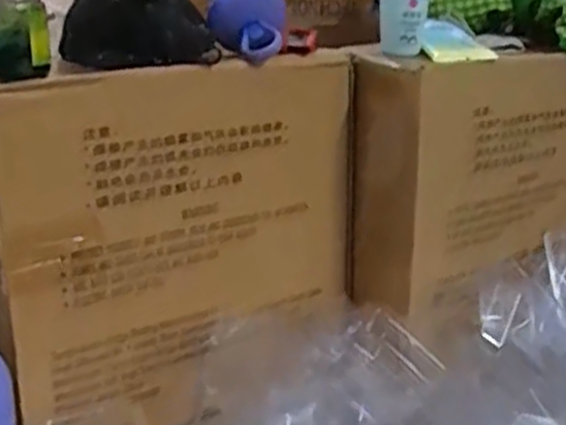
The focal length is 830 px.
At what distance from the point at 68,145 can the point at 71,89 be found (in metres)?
0.04

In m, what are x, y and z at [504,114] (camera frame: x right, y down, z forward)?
(0.187, -0.083, 0.684)

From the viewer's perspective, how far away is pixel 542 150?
0.73 metres

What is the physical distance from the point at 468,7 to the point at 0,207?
1.479ft

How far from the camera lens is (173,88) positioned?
0.58 meters

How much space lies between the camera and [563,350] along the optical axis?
0.67 meters

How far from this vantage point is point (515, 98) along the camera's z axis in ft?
2.27

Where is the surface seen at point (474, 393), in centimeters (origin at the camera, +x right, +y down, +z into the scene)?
(13.7, 13.0, 58.7)

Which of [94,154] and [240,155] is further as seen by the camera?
[240,155]

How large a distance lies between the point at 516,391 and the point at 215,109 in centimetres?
29.6

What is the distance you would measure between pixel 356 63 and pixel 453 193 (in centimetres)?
13.3

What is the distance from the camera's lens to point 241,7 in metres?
0.61

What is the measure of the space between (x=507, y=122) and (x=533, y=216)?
0.358 ft

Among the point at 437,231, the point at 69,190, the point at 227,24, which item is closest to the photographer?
the point at 69,190

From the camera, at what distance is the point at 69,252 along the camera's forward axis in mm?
562

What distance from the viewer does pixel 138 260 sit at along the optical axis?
598 millimetres

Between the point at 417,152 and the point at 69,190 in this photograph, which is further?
the point at 417,152

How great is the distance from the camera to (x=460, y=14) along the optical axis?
2.449 ft

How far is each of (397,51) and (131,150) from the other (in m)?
0.24

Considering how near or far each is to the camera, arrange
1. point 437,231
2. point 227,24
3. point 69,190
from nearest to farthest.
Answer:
1. point 69,190
2. point 227,24
3. point 437,231

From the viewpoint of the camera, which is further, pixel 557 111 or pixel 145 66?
pixel 557 111

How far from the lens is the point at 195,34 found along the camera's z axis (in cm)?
58.2

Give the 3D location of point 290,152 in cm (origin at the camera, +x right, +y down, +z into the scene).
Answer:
(0.6, -4.7, 64.4)
